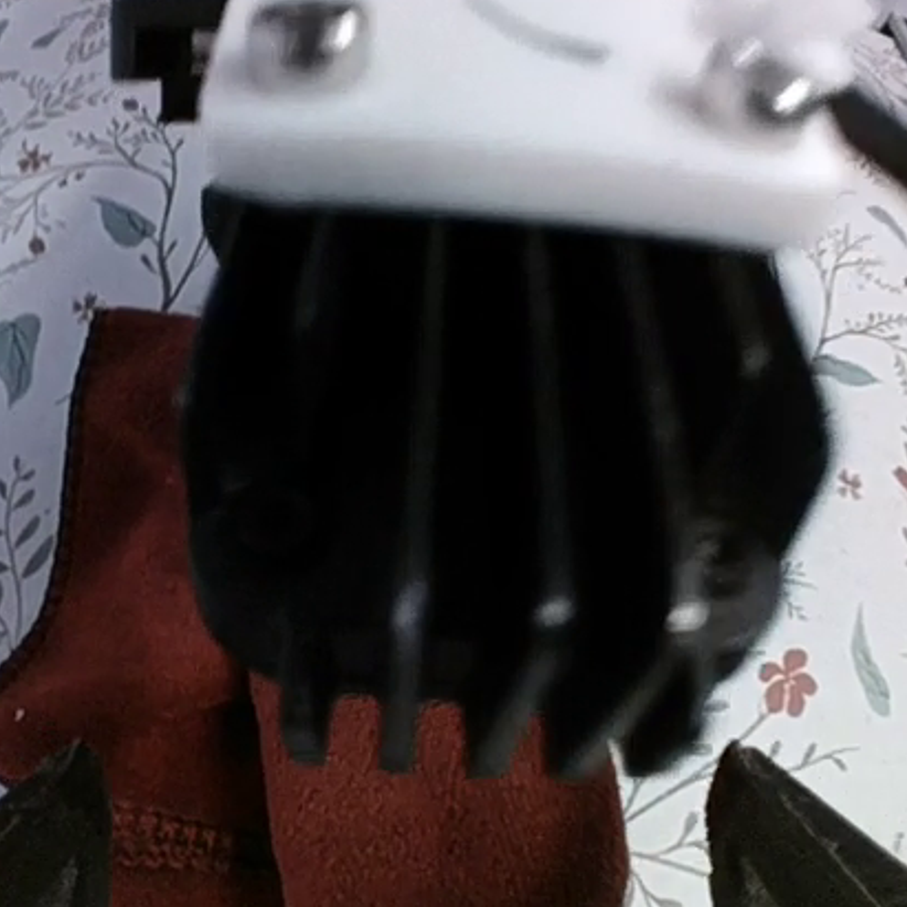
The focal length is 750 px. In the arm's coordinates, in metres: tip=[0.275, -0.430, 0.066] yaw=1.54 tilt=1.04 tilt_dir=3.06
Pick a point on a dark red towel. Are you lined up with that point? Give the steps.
Dark red towel: pixel (248, 850)
Spot straight below the gripper: (400, 804)
Error right in the image ≈ -0.027 m
Error up in the image ≈ -0.008 m
Image right, in the arm's axes = (cos(yaw), sin(yaw)) = (cos(1.54), sin(1.54)) = (0.031, 1.000)
Image up, in the arm's axes = (-sin(yaw), cos(yaw)) = (-1.000, 0.031)
Move = error right × image right + error up × image up = -0.027 × (0.031, 1.000) + (-0.008) × (-1.000, 0.031) = (0.007, -0.027) m
Goal = tip + move = (0.275, -0.430) + (0.007, -0.027) = (0.282, -0.457) m
Length of the move = √(0.007² + (-0.027)²) = 0.028 m
Lined up (within 0.02 m)? 0.028 ≥ 0.02, so no
